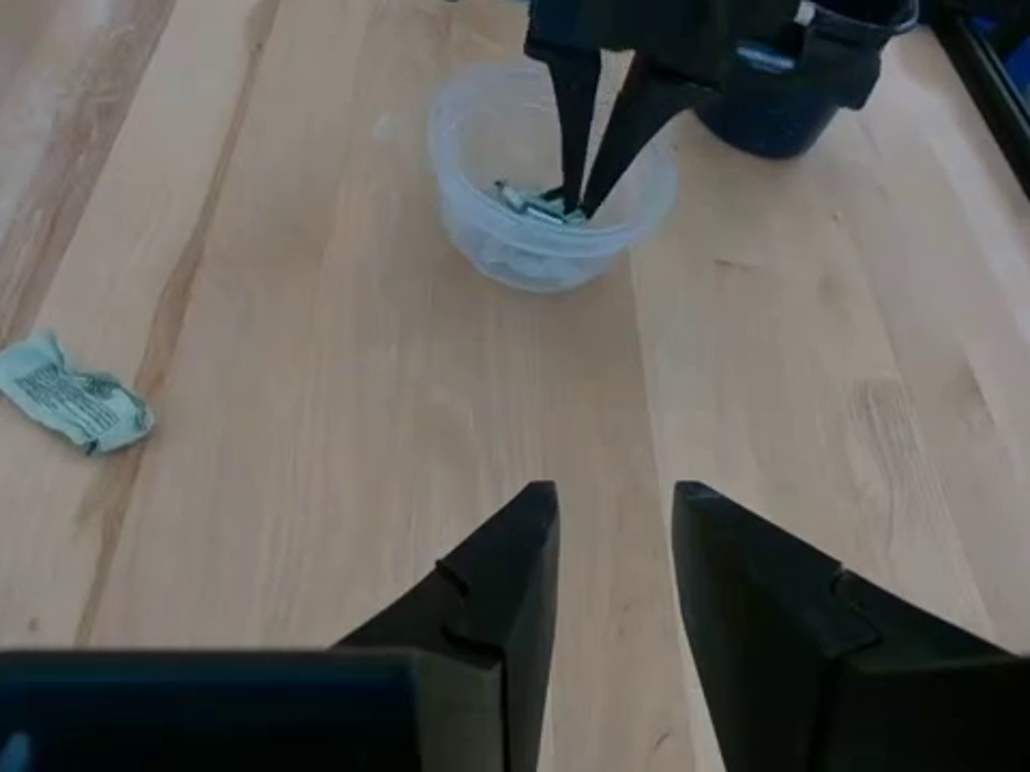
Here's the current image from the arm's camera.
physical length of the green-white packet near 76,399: 53 mm
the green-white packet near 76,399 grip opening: 21 mm
